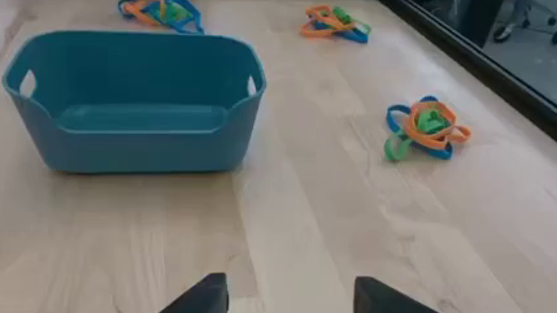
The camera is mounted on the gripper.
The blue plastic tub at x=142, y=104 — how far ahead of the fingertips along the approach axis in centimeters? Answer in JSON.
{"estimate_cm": 24.9}
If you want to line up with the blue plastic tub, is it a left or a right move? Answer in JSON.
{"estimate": "left"}
